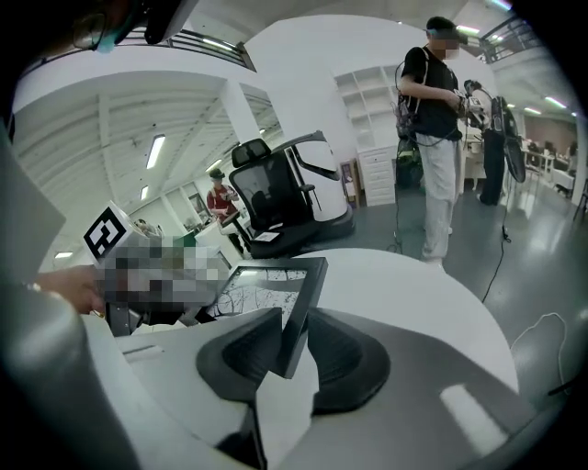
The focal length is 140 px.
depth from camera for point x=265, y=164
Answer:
113.0 cm.
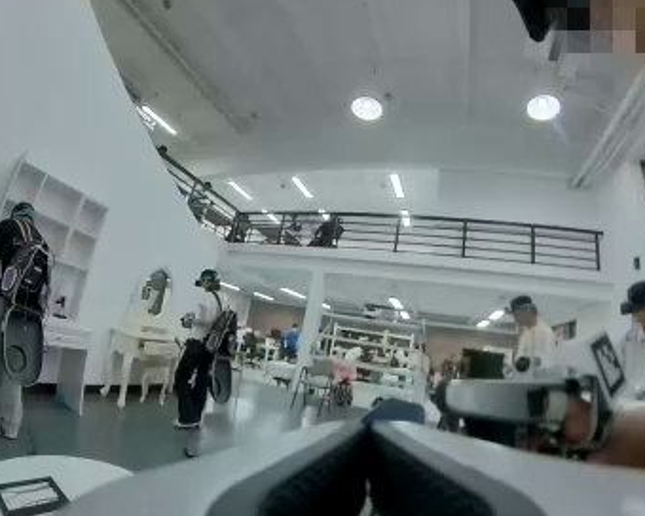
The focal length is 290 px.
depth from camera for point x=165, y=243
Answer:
345.1 cm.
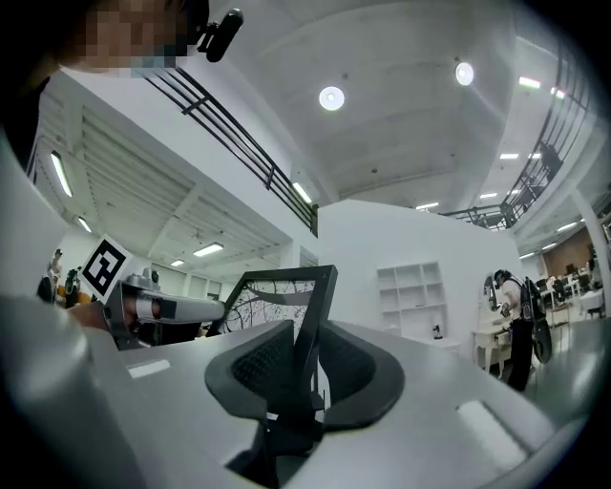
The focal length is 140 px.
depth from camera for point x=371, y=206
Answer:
276.4 cm.
